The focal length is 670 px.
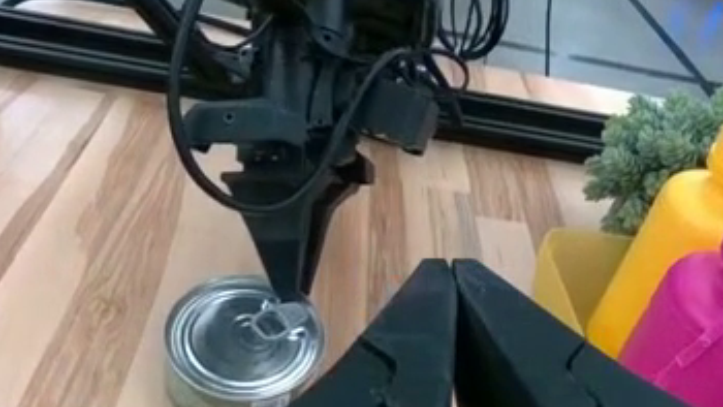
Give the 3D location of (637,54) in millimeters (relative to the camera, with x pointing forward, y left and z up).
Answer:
(3221, -1358, 733)

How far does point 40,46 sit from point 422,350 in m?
0.616

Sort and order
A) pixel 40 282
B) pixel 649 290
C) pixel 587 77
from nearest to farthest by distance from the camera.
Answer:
pixel 649 290
pixel 40 282
pixel 587 77

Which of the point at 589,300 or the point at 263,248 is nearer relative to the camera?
the point at 263,248

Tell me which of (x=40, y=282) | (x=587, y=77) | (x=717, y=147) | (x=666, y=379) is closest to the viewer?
(x=666, y=379)

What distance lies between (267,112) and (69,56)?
354 mm

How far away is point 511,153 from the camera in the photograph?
62.9 centimetres

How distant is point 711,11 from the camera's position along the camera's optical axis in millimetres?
3902

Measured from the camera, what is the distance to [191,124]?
32.4cm

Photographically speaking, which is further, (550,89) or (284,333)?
(550,89)

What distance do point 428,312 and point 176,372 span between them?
29.6 centimetres

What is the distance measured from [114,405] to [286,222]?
0.130m

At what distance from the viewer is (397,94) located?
0.379 metres

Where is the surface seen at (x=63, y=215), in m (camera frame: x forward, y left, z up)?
(0.460, 0.200, -0.008)

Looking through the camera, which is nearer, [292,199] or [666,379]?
[666,379]

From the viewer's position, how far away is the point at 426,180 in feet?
1.863

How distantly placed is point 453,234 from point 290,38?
0.723 ft

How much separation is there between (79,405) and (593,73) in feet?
9.616

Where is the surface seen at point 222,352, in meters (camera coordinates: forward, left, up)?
(0.362, 0.073, -0.078)

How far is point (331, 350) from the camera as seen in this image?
0.414 m

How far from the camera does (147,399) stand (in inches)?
14.33

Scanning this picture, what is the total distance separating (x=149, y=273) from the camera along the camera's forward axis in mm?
432

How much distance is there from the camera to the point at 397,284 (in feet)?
1.530
